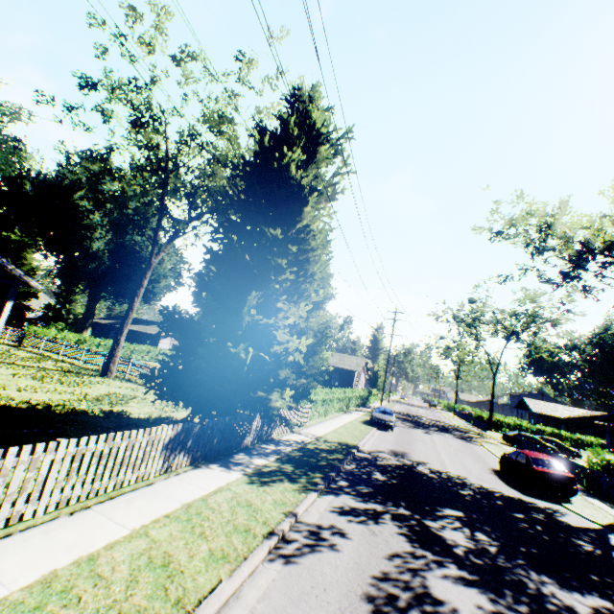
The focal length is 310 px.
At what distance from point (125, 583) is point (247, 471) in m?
5.20

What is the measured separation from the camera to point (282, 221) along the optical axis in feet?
45.2

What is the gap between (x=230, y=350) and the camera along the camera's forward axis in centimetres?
1116

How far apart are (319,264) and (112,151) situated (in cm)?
1380

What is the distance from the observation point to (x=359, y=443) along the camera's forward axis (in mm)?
16656

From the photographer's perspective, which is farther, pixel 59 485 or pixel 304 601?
pixel 59 485

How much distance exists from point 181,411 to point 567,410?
2665 inches

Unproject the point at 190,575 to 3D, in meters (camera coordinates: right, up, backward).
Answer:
(-1.75, -4.03, -4.61)

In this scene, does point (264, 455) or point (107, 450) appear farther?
point (264, 455)

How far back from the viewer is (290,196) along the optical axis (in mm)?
12797

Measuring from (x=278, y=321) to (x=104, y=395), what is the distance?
1018 centimetres

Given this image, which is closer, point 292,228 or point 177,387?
point 177,387

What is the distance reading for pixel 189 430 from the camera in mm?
8672

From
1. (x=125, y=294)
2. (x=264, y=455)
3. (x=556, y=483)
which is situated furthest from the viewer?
(x=125, y=294)

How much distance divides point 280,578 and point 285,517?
5.97ft

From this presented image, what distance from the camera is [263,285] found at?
11477 mm

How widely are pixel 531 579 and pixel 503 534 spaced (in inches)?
90.7

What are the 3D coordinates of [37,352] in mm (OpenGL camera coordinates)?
(-21791, -3690, -24859)

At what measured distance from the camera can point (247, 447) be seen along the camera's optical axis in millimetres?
11570

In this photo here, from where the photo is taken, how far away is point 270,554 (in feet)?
18.8

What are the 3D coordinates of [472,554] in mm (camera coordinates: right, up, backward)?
(3963, -5916, -7352)

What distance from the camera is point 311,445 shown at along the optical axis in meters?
14.0

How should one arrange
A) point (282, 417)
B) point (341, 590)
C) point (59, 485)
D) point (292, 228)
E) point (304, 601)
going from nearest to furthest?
point (304, 601), point (341, 590), point (59, 485), point (282, 417), point (292, 228)
